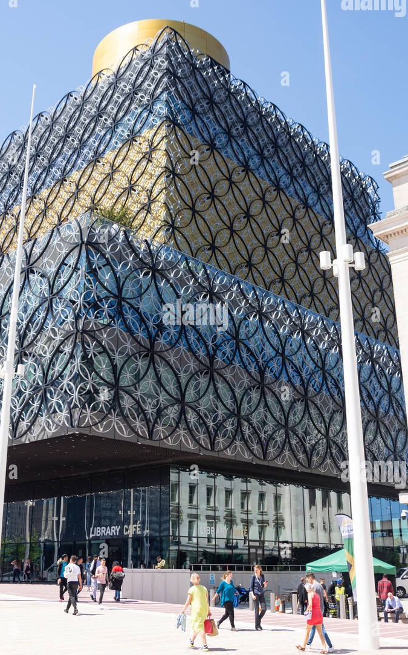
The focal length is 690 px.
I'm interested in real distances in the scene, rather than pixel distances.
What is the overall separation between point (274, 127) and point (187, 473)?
1272 inches

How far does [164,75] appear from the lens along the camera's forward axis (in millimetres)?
50182

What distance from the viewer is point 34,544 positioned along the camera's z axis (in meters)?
49.6

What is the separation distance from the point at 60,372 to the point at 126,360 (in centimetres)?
360

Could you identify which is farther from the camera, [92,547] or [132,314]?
[92,547]

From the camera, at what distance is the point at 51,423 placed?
3601 centimetres

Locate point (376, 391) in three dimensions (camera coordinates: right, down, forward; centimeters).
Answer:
(1406, 524, 5655)

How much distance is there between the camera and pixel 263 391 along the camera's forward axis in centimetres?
4569

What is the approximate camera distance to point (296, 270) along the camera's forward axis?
190ft

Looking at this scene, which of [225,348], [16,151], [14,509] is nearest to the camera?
[225,348]

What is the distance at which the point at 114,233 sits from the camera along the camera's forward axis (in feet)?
131

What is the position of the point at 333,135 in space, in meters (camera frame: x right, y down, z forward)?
(3.82, -5.63, 20.51)

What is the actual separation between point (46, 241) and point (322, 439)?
23.9 metres

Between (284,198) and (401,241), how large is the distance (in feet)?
96.2

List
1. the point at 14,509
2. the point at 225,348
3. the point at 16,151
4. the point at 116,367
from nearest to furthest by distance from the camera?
the point at 116,367 < the point at 225,348 < the point at 14,509 < the point at 16,151

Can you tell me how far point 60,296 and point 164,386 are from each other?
7.68 meters

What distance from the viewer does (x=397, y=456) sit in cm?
5741

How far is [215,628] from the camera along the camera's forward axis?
15.4 meters

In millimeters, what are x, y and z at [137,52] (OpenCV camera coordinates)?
(-5214, -21490, 54639)

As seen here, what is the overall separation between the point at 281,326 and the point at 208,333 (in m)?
8.01

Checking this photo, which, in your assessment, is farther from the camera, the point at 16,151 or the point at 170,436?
the point at 16,151

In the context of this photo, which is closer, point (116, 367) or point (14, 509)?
point (116, 367)

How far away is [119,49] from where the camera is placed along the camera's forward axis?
66410mm
